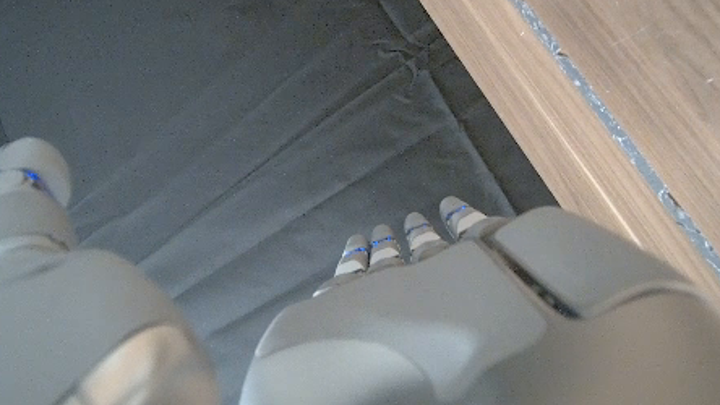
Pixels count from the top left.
the depth at the curtain at x=232, y=106? Tell me briefly.

About 63.0 cm from the camera.

Which is farther from the spot the photo was taken from, pixel x=566, y=89 or pixel x=124, y=201? Answer in a sentence.

My answer is pixel x=124, y=201.

Estimate how far from the lens pixel x=304, y=93 is. Tell me briefly.

Around 59.7 cm.

Relative to the camera, is pixel x=497, y=161 nearer than pixel x=226, y=211? (Y/N)

Y

Tell me the distance between the camera and pixel x=174, y=243. Tell me briefly.

Estimated at 65.8 cm.

Straight-line distance, pixel x=174, y=243 to the curtain at x=232, y=106? Answer in a sentence.

My estimate is 24.7 cm.

Tell me the distance between the camera and pixel x=96, y=29. Answer in a sentence.

That's 71.0 cm.

How much distance lies between pixel x=226, y=211 and pixel x=124, y=201, point to point? Answer in a sentence.

I'd say 21.6 cm.

